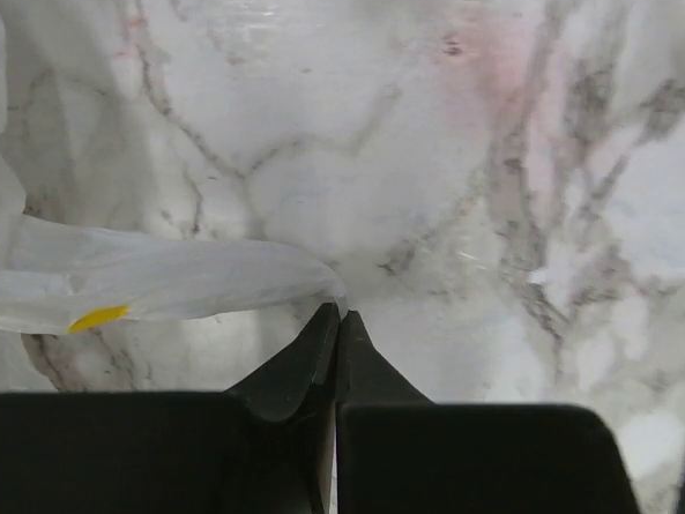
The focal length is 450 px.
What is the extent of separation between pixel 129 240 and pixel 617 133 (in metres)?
0.163

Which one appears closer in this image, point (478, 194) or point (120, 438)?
point (120, 438)

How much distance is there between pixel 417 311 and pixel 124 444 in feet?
0.448

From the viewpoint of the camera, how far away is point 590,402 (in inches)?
6.88

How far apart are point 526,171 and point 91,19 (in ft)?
0.457

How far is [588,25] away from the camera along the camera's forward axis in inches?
5.31

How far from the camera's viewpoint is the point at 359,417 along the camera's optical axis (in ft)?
0.107

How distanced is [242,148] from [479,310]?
9.9 cm

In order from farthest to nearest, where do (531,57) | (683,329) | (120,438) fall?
(683,329), (531,57), (120,438)

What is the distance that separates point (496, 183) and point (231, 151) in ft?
0.283

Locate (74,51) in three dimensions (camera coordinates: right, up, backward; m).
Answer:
(-0.078, 0.060, -0.134)

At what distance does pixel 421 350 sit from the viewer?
0.166m

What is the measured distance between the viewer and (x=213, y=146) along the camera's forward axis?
0.143 meters

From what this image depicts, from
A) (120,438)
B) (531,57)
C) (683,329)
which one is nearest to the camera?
(120,438)

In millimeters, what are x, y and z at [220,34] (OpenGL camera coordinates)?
(-36, 65, -134)

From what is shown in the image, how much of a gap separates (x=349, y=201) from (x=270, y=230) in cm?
2.8

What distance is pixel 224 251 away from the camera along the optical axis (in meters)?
0.151

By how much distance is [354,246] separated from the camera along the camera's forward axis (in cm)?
15.4

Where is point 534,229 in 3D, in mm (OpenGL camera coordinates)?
(66, 10, -153)

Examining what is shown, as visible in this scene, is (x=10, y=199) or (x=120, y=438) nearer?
(x=120, y=438)

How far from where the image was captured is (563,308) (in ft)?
0.533

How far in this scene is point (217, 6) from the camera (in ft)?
0.432
